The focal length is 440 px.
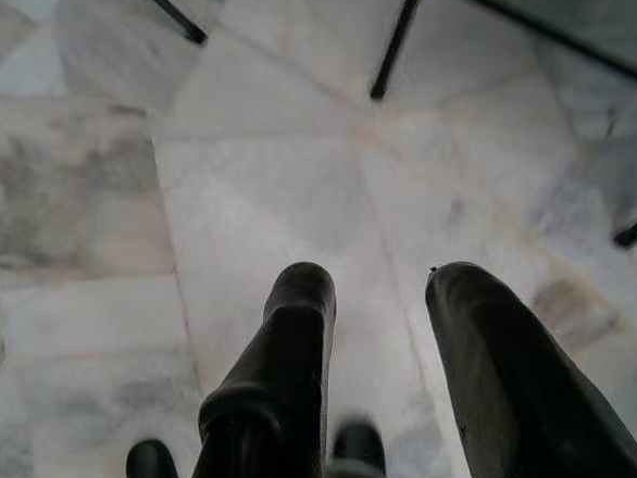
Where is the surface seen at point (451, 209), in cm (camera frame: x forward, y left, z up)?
(65.9, -20.0, 4.5)

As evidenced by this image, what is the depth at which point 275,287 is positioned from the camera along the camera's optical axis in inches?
3.57

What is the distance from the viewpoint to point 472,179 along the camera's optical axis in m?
0.67

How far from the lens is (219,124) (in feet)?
2.39

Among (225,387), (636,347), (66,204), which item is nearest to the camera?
(225,387)

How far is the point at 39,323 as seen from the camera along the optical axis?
0.69 m

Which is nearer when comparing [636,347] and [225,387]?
[225,387]

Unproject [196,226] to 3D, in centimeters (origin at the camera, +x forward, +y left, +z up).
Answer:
(69.2, 19.5, 2.0)

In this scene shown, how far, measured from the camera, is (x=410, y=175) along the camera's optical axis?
2.218 feet

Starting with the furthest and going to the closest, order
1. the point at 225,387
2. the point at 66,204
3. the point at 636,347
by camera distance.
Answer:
the point at 66,204 → the point at 636,347 → the point at 225,387

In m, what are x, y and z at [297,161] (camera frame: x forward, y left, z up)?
(0.700, 0.034, 0.124)

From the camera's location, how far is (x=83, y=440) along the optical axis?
0.64 m

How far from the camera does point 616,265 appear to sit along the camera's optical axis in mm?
616

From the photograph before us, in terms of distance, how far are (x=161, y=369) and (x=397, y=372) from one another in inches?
13.70

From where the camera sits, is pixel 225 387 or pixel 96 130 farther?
pixel 96 130

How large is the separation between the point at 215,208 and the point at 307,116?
0.690 feet

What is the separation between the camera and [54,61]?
32.26 inches

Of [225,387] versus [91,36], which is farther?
[91,36]

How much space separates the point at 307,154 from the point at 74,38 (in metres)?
0.53

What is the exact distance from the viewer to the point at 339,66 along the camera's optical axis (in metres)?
0.73

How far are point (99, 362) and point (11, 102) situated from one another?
529 millimetres

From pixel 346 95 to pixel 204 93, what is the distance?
0.24 m

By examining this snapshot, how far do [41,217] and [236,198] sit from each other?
1.117ft
